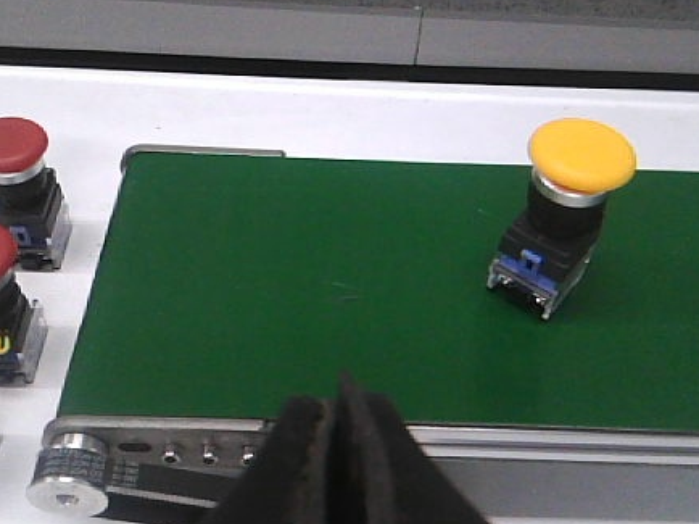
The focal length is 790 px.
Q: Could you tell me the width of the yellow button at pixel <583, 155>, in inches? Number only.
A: 1.4
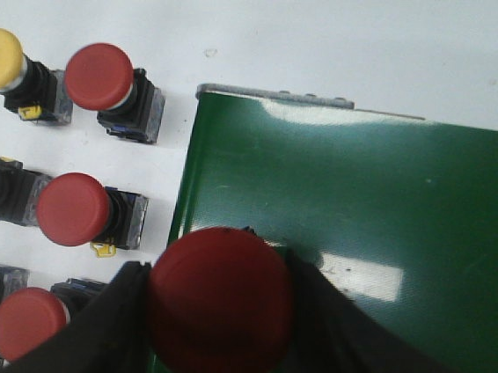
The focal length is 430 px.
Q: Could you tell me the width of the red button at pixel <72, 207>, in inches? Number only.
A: 1.5
